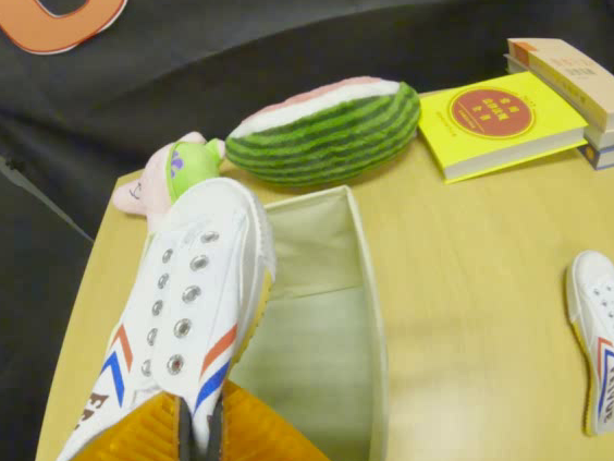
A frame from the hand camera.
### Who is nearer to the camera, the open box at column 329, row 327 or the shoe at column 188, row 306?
shoe

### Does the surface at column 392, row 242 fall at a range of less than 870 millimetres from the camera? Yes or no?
Yes.

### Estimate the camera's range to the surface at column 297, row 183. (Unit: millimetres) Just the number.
510

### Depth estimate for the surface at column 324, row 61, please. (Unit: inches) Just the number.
23.9

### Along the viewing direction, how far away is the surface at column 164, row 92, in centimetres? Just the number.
60.9

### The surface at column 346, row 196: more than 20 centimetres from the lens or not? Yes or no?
Yes.

